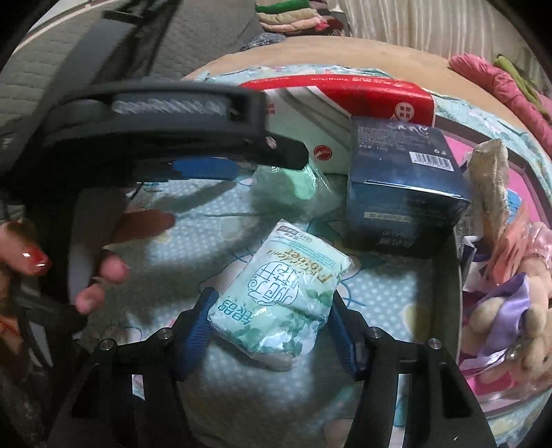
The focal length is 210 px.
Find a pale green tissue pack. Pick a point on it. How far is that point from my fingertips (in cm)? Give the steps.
Where the fingertips would meet: pixel (274, 294), depth ≈ 12.9 cm
Pale green tissue pack: pixel (273, 312), depth ≈ 9.1 cm
Forward = object depth - fingertip depth = 9.1 - 12.9 = -3.8 cm
Right of the fingertips ≈ -0.1 cm
Down from the fingertips ≈ -0.3 cm
Straight-line distance = √(forward² + right² + down²) = √((-3.8)² + (-0.1)² + (-0.3)²) = 3.8 cm
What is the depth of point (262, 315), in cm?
9.0
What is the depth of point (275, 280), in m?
0.097
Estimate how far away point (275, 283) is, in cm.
9.6
